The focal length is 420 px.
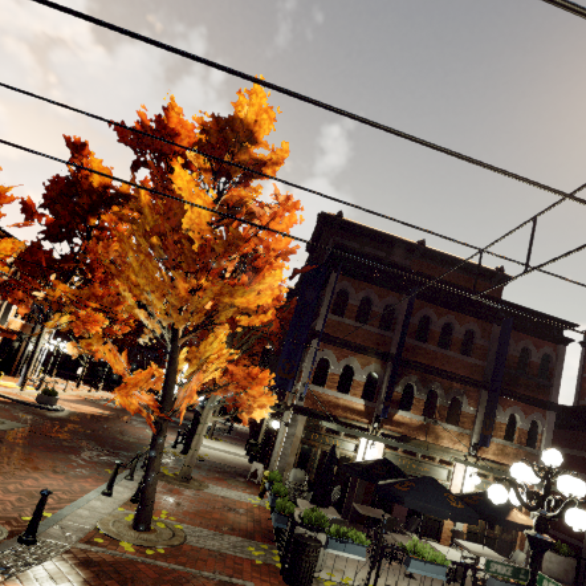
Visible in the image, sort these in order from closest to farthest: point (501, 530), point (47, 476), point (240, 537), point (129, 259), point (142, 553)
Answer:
1. point (142, 553)
2. point (129, 259)
3. point (240, 537)
4. point (47, 476)
5. point (501, 530)

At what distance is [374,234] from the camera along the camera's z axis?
79.4ft

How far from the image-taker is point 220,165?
34.4ft

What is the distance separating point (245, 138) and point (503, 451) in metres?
14.5

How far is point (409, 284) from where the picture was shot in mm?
16767

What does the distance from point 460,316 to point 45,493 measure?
14.8m

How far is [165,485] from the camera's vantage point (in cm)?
1308

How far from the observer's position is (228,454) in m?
23.2

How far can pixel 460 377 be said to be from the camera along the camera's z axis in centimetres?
1602

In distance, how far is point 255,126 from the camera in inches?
431

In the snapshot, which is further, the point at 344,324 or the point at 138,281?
the point at 344,324

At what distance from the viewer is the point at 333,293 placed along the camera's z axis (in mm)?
15437

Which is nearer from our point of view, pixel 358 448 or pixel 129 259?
pixel 129 259

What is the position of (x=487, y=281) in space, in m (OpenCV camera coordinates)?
(11.63, -0.60, 24.68)

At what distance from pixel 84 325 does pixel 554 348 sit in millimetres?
27776

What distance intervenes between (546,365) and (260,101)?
15026mm

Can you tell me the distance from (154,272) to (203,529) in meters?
6.19

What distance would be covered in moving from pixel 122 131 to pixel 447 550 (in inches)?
638

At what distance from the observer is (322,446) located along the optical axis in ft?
49.9

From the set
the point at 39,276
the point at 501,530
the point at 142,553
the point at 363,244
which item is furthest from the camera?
the point at 39,276

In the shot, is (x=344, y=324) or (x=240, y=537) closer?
(x=240, y=537)

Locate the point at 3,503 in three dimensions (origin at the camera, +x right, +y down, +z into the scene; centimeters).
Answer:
(-599, 441, 892)

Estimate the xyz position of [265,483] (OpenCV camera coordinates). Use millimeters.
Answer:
(-928, 6735, 14506)
